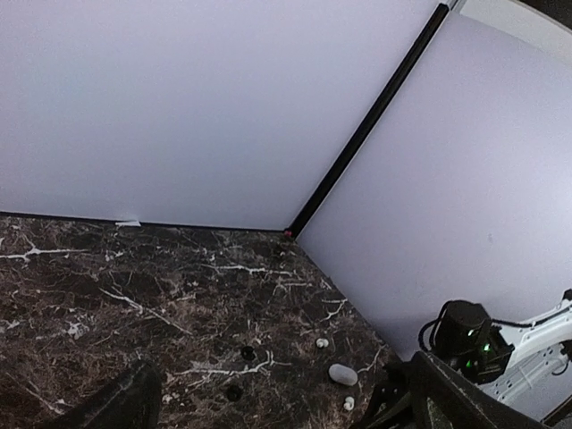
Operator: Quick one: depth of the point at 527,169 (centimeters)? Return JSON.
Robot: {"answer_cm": 60.5}
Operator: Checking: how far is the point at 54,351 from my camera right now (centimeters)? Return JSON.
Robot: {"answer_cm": 29.6}
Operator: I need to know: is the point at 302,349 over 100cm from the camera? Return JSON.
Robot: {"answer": false}
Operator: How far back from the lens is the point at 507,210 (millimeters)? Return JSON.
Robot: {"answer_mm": 640}
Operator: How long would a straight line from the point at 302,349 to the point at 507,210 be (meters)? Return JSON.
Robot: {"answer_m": 0.614}
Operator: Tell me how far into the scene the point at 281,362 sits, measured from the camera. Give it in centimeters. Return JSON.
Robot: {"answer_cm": 51.7}
